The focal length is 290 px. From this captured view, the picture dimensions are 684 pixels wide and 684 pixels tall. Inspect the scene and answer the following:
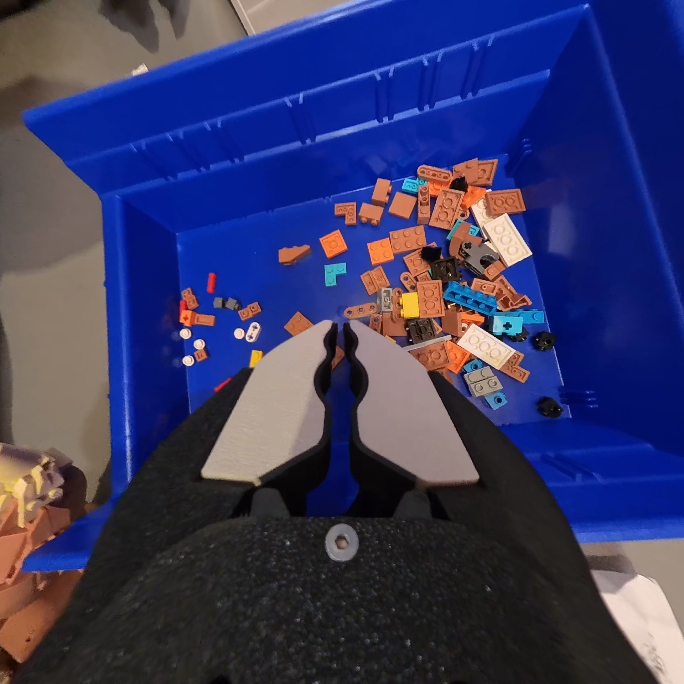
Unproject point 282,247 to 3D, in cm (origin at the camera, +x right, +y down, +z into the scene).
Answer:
(-4.6, -7.3, 22.2)

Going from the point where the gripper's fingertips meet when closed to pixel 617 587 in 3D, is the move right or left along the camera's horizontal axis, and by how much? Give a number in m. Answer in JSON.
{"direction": "right", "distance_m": 0.141}

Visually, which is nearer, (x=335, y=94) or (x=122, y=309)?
(x=335, y=94)

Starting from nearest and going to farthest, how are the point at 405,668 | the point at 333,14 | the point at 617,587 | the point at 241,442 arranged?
the point at 405,668 < the point at 241,442 < the point at 333,14 < the point at 617,587

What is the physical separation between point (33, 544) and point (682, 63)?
32.8 cm

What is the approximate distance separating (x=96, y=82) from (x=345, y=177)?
28.7cm

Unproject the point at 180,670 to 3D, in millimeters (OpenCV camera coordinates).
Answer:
(-21, 43, 37)

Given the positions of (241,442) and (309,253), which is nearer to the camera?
(241,442)

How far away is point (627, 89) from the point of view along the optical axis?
0.116 meters

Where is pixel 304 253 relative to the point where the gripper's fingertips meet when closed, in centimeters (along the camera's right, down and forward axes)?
(-2.7, -5.8, 6.9)

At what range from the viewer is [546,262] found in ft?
0.587

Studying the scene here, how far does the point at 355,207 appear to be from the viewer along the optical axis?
211 millimetres

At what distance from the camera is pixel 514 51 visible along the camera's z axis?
0.465 feet

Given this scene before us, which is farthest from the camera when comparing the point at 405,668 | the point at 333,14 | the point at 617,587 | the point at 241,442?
the point at 617,587

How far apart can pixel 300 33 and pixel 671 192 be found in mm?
162

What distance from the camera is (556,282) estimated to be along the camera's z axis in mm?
172

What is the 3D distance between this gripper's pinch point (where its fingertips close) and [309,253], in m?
0.097

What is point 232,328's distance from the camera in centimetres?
22.1

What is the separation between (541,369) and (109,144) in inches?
11.33

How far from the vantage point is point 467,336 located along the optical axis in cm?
18.2

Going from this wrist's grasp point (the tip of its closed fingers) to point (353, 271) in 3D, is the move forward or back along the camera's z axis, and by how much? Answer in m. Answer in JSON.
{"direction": "forward", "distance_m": 0.066}

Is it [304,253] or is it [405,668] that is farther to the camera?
[304,253]

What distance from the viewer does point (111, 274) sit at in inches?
7.40

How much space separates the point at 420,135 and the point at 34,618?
34.9cm

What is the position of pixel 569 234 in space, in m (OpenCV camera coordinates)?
(0.125, -0.059, 0.157)

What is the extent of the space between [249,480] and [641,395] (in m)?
0.170

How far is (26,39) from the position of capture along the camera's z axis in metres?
0.303
